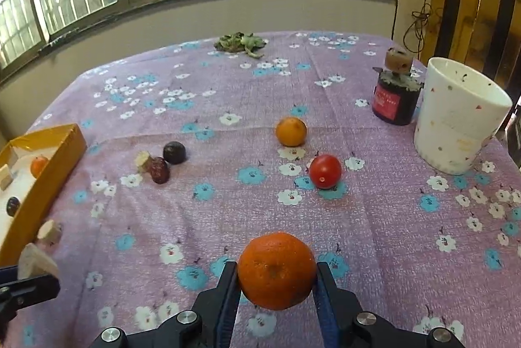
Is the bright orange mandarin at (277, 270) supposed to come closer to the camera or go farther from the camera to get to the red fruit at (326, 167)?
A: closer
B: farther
B
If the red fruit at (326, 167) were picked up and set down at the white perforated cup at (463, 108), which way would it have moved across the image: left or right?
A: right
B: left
A
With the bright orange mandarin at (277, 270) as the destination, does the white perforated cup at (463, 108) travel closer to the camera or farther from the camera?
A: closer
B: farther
A
